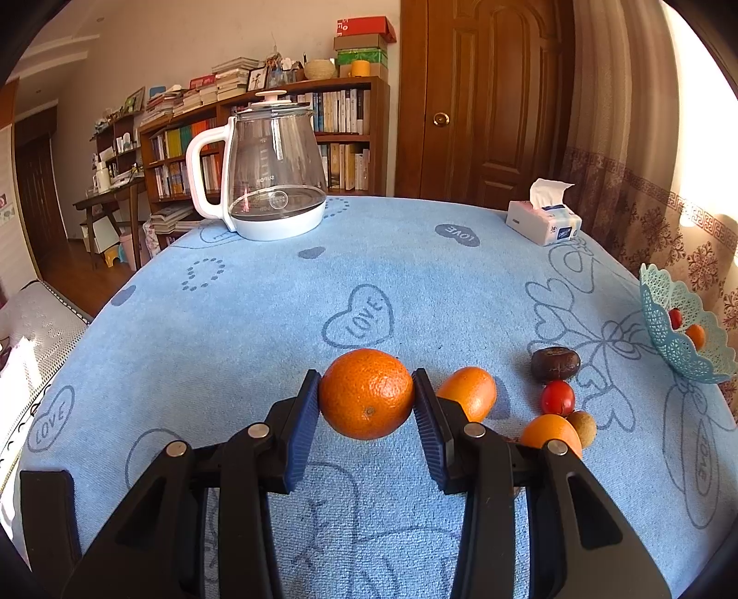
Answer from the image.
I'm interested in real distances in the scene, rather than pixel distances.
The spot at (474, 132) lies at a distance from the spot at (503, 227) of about 0.96 m.
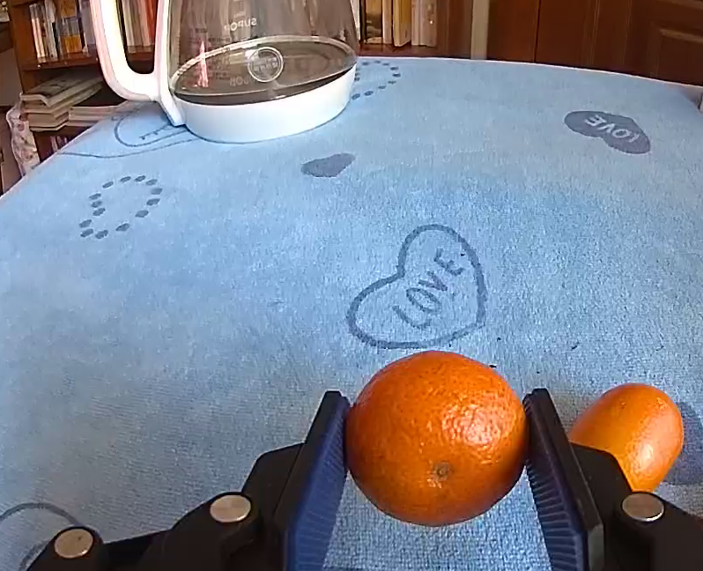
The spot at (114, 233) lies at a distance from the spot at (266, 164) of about 0.11 m.
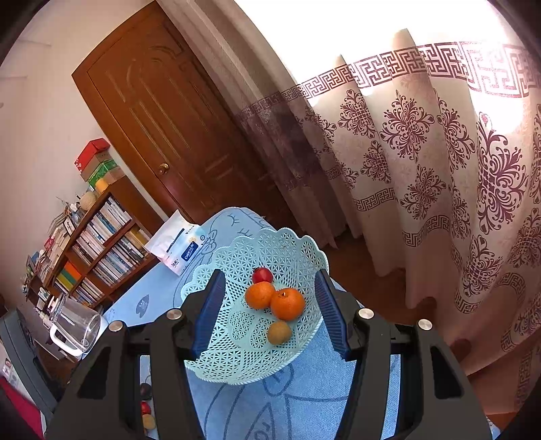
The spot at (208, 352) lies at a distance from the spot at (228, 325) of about 0.06 m.
